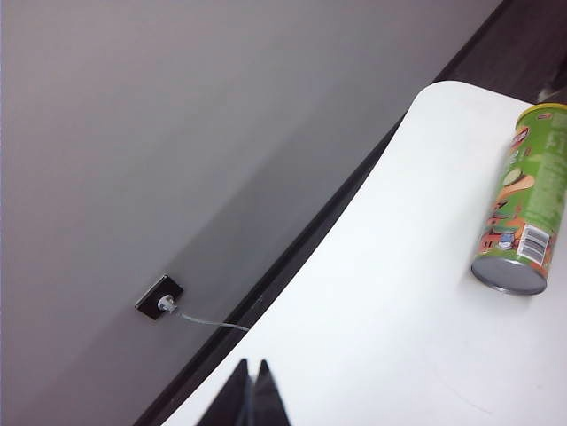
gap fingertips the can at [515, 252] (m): 0.352
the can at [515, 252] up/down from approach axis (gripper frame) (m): down by 0.132
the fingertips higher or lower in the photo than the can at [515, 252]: lower
